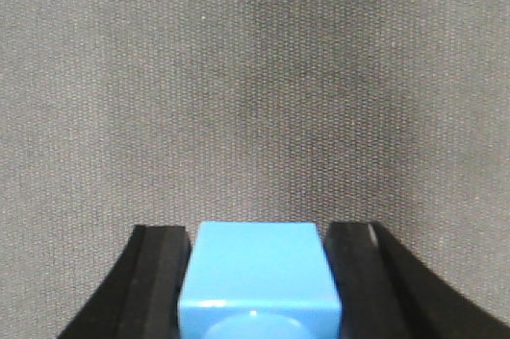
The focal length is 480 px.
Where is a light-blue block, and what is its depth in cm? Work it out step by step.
Position in the image: (261, 305)
Opposite edges: (179, 299), (338, 299)
Span in pixels = 338 − 179 = 159 px
Physical span ≈ 2.7 cm
Depth = focal length × physical span ÷ span in pixels = 480 × 2.7 ÷ 159 = 8.2 cm
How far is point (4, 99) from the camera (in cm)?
21.3
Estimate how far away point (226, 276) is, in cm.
8.8
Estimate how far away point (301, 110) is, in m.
0.20
